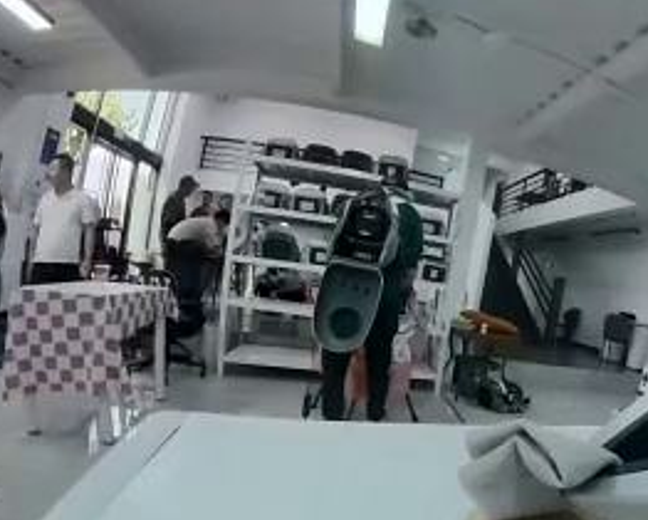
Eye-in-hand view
Q1. Next, the distance between the point at [387, 501] and the cloth at [537, 456]. I need it in m. Round it.
A1. My estimate is 0.2 m.

Q2. If I'm looking through this camera, how far away is the point at [626, 278]? I need it in m. Round it.
A2. It's roughly 4.5 m from the lens.

Q3. The point at [416, 33] vs the cloth at [537, 456]: is the first one farther from the camera? True or false?
A3. true

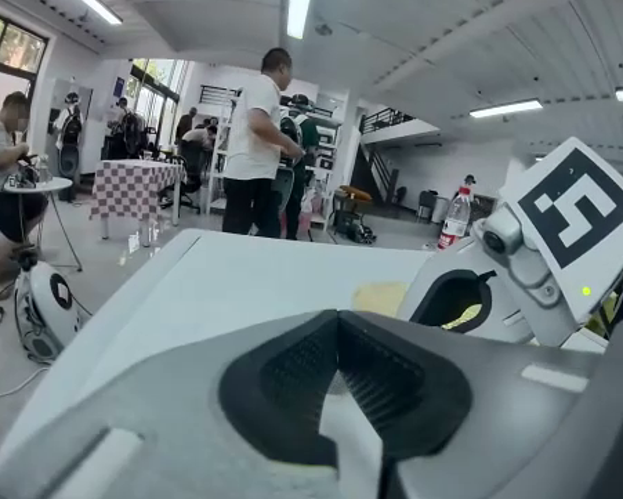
Q4. Next, the distance between the book at [379, 296] and the point at [522, 195]. I need it in m. Round it.
A4. My estimate is 0.2 m.

Q5. If I'm looking through this camera, how far away is the book at [379, 296]? I need it in m. Round it.
A5. It's roughly 0.3 m from the lens.

Q6. The point at [152, 210] vs the point at [310, 252]: is the first one farther from the camera? True or false?
A6. true

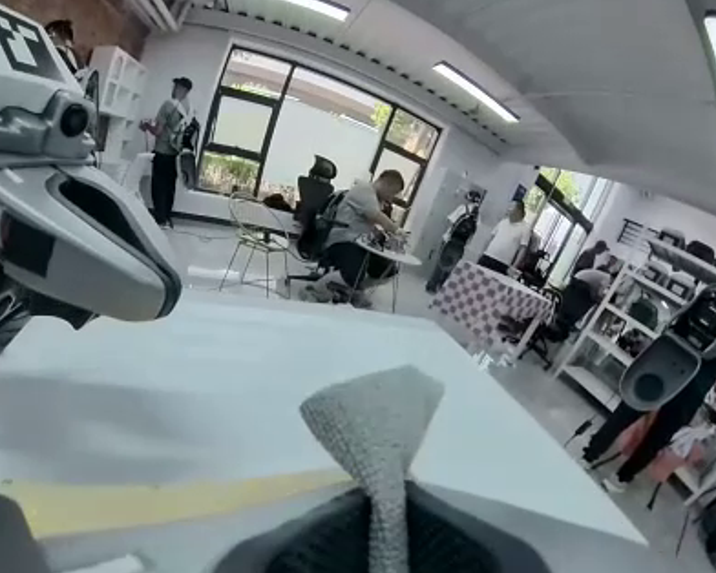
Q7. Next, the distance between the point at [157, 265] and the point at [313, 230]. I need it in m. Round it.
A7. My estimate is 2.4 m.

Q8. If I'm looking through this camera, how far away is the point at [481, 479]? I need it in m. Round it.
A8. It's roughly 0.2 m from the lens.

Q9. The point at [377, 265] vs the point at [369, 121]: is the first one farther from the camera? True or false?
A9. false

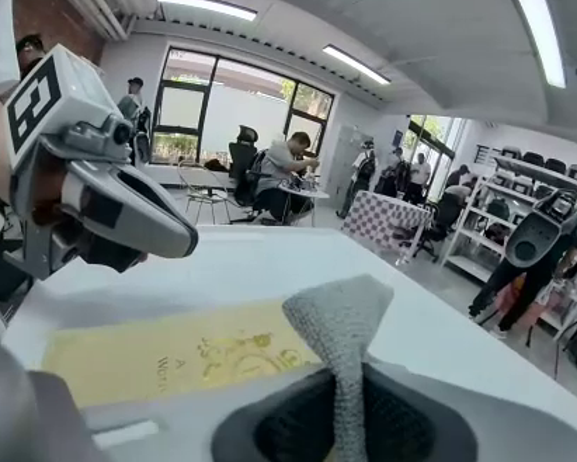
Q10. Next, the distance between the point at [383, 87] and the point at [385, 101]. I need it in m. Round it.
A10. My estimate is 0.8 m.

Q11. If I'm looking through this camera, how far away is the point at [385, 101]? I need it in m. Round it.
A11. It's roughly 4.7 m from the lens.

Q12. The point at [219, 218] vs the point at [383, 87]: is the first one farther from the camera? True or false?
A12. false

